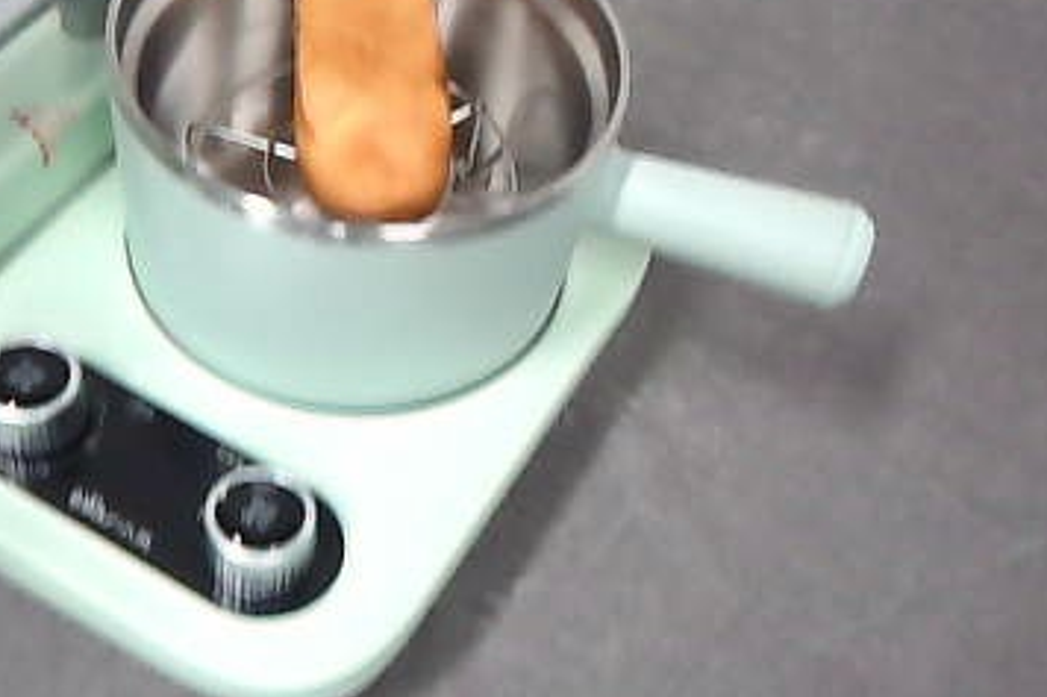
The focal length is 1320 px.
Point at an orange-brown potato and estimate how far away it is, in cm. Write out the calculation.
Position in the image: (369, 60)
Endpoints: (295, 85), (445, 85)
Size in pixels = 445 − 295 = 150 px
Physical size ≈ 4.5 cm
Distance from the camera = focal length × physical size ÷ size in pixels = 1320 × 4.5 ÷ 150 = 39.6 cm
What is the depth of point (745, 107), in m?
0.61
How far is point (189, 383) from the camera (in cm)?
42.9
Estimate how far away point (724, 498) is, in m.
0.49
